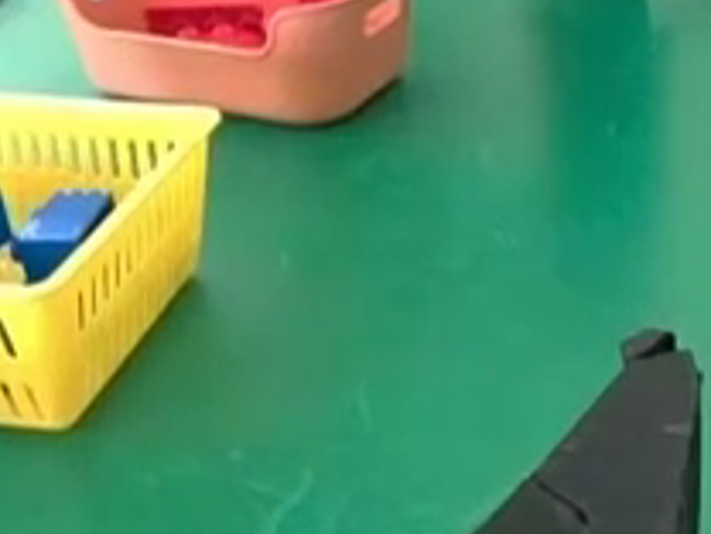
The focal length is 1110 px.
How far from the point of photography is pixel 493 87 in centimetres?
54.4

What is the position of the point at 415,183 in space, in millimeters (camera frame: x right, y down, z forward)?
(26, -35, 466)

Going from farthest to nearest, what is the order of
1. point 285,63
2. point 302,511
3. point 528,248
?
point 285,63, point 528,248, point 302,511

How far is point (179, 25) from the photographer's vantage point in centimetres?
57.1

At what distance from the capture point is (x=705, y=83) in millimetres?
531

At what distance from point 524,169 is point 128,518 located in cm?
22.4

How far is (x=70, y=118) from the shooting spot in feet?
1.35

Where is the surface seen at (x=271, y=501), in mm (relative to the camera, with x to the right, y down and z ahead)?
(-20, 63, 317)

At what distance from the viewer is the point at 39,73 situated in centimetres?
60.1

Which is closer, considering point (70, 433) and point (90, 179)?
point (70, 433)

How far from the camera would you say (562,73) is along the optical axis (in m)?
0.55

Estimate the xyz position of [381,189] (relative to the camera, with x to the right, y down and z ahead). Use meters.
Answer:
(0.012, -0.032, 0.462)

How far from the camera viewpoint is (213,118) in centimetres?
39.2

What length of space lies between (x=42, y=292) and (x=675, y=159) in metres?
0.27

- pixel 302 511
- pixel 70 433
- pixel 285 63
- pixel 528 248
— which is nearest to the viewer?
pixel 302 511

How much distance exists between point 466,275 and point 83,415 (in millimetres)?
132

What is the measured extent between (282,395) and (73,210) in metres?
0.10

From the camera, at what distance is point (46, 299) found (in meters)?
0.32

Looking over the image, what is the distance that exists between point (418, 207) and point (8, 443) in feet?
0.56

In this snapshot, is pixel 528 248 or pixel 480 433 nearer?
pixel 480 433

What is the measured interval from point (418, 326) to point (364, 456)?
2.45 inches

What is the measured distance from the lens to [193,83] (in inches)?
20.81

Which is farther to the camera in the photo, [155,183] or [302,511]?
[155,183]
